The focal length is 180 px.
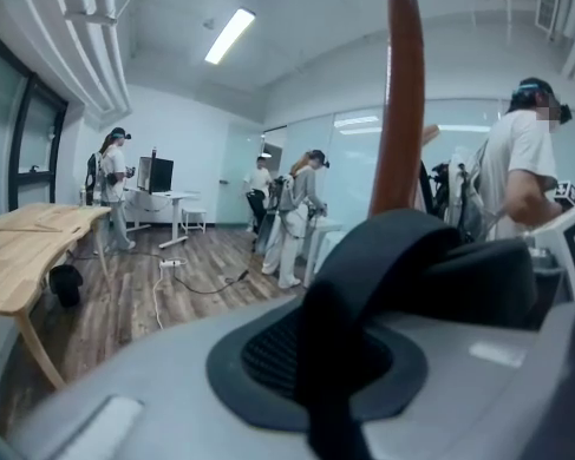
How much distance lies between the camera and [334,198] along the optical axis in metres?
2.549

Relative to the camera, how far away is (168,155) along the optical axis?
2.972 m

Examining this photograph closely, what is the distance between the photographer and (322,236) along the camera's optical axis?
197.9cm

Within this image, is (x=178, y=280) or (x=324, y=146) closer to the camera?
(x=178, y=280)

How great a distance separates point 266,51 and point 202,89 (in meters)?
1.530

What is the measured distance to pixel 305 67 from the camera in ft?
8.806

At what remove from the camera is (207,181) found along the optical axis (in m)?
3.594

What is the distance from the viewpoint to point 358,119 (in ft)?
7.187

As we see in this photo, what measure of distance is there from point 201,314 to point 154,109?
3.608 metres

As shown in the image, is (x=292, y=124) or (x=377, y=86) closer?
(x=377, y=86)

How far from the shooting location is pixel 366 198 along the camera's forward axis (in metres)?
2.175

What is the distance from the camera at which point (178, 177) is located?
322.1 cm

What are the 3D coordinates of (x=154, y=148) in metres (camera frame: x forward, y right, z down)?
(2.773, -2.551, -1.471)

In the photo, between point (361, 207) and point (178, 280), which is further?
point (361, 207)

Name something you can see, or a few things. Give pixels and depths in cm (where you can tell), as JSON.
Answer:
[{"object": "post", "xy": [402, 92], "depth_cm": 8.8}, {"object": "garment", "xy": [366, 291]}]

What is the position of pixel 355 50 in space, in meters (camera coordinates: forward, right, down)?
(1.994, 1.087, -3.031)

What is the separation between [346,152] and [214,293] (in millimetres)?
2501

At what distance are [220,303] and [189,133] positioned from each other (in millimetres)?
3254
